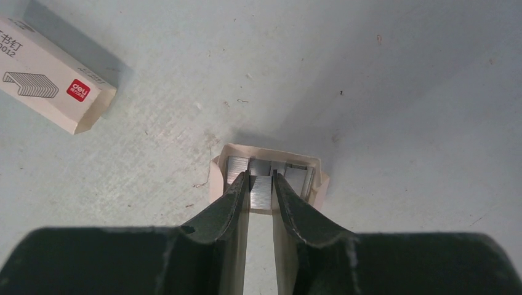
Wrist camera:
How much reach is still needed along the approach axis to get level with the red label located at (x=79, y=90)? 2.1 cm ahead.
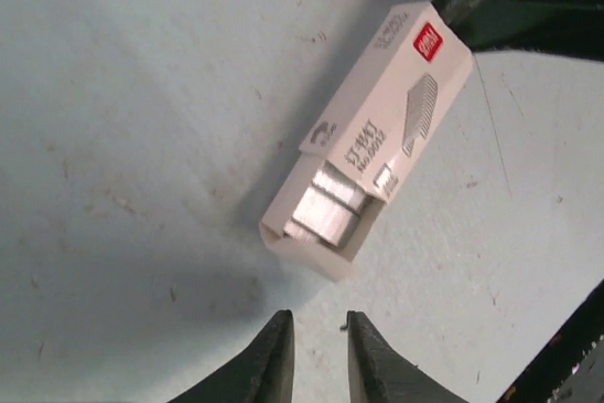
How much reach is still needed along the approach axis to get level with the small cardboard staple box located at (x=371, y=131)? 3.5 cm ahead.
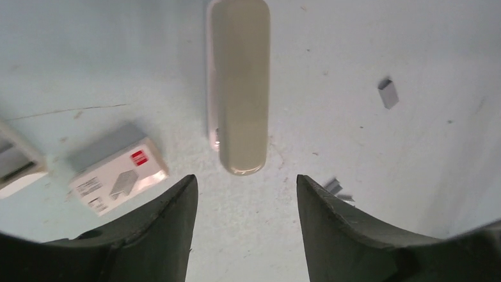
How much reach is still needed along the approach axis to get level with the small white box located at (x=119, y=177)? 1.6 cm ahead.
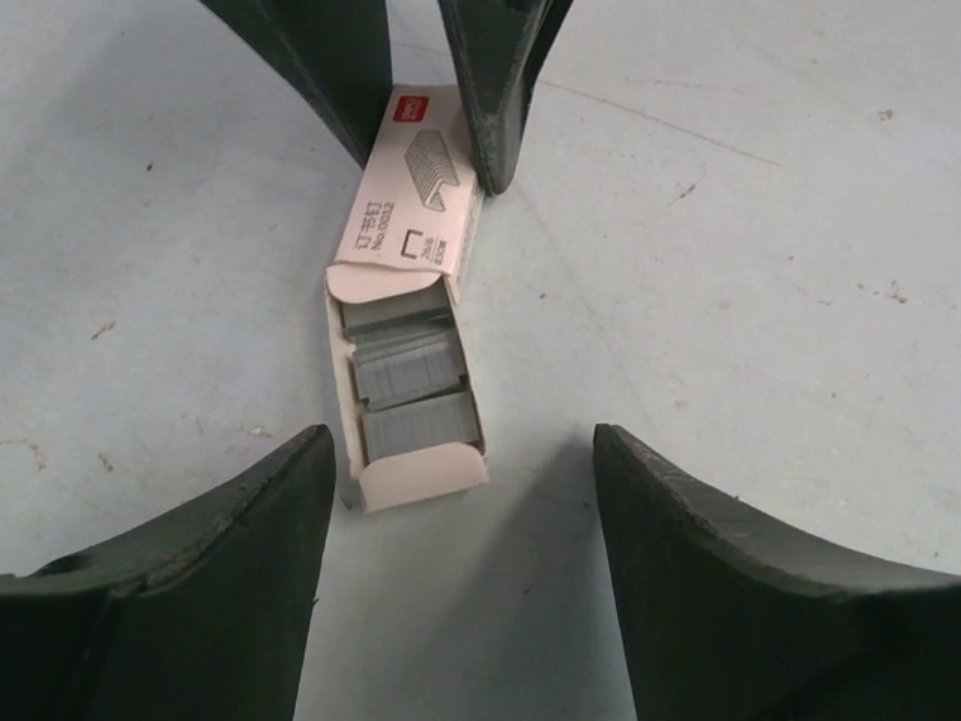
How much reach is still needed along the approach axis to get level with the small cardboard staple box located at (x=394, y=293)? 3.1 cm ahead.
